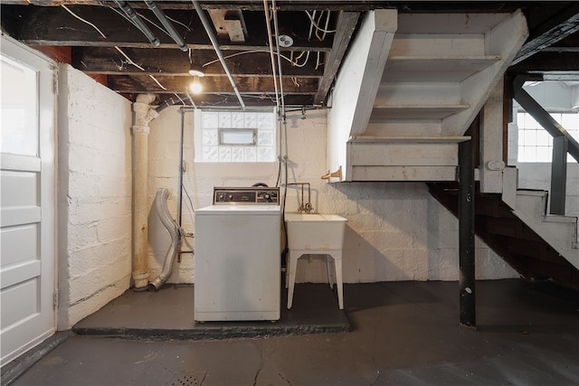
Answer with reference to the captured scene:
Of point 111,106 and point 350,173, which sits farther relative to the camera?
point 111,106

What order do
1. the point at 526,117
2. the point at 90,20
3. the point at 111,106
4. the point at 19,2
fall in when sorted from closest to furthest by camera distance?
the point at 19,2, the point at 90,20, the point at 111,106, the point at 526,117

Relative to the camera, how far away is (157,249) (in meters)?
2.46

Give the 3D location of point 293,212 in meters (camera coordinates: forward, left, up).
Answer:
(2.45, -0.04, -0.21)

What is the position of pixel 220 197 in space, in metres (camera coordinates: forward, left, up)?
(2.16, 0.64, -0.04)

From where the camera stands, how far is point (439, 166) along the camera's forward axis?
5.51 ft

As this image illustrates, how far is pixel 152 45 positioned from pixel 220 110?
1110mm

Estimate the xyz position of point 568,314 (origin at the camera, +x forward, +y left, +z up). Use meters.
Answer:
(1.90, -2.27, -0.99)

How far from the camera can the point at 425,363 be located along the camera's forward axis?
1393mm

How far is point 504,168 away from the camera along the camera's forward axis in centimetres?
170

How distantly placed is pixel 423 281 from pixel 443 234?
21.9 inches

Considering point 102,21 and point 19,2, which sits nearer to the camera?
point 19,2

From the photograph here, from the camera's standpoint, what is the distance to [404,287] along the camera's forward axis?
2.39 meters

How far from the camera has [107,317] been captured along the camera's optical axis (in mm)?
1783

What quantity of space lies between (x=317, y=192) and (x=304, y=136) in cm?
63

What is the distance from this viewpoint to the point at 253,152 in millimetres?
2633

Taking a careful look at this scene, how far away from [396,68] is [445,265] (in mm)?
2203

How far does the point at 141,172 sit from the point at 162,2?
5.27 ft

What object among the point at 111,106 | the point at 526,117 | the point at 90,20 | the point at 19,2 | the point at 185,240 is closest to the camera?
the point at 19,2

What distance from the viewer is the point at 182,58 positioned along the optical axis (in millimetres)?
1813

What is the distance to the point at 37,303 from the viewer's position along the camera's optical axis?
155 cm

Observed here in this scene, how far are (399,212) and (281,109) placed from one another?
5.55 feet

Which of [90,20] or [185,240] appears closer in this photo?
[90,20]
